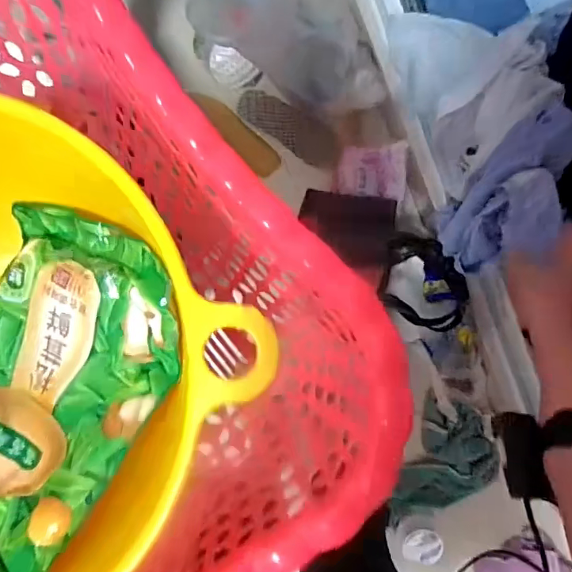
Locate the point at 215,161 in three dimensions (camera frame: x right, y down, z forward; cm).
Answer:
(-2.8, -4.9, 18.2)

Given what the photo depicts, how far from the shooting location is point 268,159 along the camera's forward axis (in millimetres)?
917

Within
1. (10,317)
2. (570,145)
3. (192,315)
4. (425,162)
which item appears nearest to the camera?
(192,315)

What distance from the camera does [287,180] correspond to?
0.93 meters

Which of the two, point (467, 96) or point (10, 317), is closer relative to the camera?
point (10, 317)

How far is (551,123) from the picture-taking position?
56.8 centimetres

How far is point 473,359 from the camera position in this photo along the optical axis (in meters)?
0.86

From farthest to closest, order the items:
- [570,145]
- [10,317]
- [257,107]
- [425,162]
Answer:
[257,107] > [425,162] > [570,145] > [10,317]

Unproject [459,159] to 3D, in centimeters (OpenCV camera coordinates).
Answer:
(26.6, -19.3, 70.5)

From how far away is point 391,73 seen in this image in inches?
28.78

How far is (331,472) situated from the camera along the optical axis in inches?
7.05

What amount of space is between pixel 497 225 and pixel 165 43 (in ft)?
2.28

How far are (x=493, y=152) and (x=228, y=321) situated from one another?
57.4cm

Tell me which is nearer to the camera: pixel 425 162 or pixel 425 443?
pixel 425 162

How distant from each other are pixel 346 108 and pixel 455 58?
0.618 feet

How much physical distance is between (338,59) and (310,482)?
2.456 feet

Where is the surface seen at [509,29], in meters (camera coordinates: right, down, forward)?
(0.303, -0.347, 0.624)

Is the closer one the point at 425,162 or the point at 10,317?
the point at 10,317

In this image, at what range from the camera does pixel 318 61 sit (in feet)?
2.52

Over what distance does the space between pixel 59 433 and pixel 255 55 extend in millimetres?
676

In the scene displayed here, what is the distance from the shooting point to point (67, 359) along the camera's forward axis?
0.22 metres

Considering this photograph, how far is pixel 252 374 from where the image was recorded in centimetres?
16.2

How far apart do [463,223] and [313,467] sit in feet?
1.86
